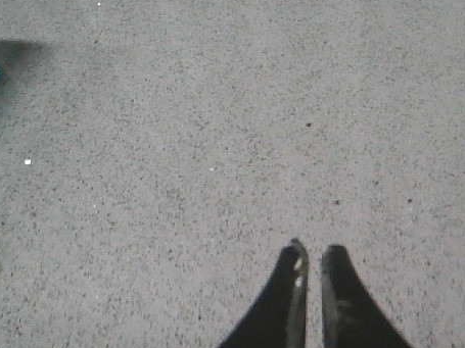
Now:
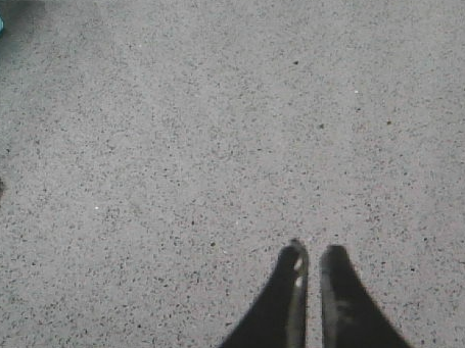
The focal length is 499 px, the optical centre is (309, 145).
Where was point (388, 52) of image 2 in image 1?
[407, 114]
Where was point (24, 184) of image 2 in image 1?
[19, 265]
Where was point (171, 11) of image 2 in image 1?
[175, 59]
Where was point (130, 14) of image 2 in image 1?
[132, 62]
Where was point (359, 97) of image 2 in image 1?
[377, 168]
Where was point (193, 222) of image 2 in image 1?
[200, 319]
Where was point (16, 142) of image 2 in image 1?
[11, 213]
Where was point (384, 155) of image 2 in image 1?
[406, 240]
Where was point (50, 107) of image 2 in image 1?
[47, 172]
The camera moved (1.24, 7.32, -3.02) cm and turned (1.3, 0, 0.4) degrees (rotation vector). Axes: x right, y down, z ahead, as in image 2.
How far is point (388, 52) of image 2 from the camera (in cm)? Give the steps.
In image 1: (407, 114)
Lens distortion: small
With the camera's turn undone = (407, 114) rotated by (-1.3, 0, -0.4) degrees = (407, 125)
Parallax in y = 125 - 52 = 73 px
Pixels from centre = 125 - 145 = -20 px
Depth = (focal length × move down - pixels from centre × move ahead) / parallax = (499 × 7.32 - (-20) × (-3.02)) / 73 = (3652.68 - 60.4) / 73 = 3592.28 / 73 = 49.2 cm
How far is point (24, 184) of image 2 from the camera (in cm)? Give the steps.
In image 1: (19, 265)
Lens distortion: small
With the camera's turn undone = (19, 265) rotated by (-1.3, 0, -0.4) degrees = (18, 279)
Parallax in y = 279 - 184 = 95 px
Pixels from centre = 279 - 145 = 134 px
Depth = (focal length × move down - pixels from centre × move ahead) / parallax = (499 × 7.32 - 134 × (-3.02)) / 95 = (3652.68 - (-404.68)) / 95 = 4057.36 / 95 = 42.7 cm
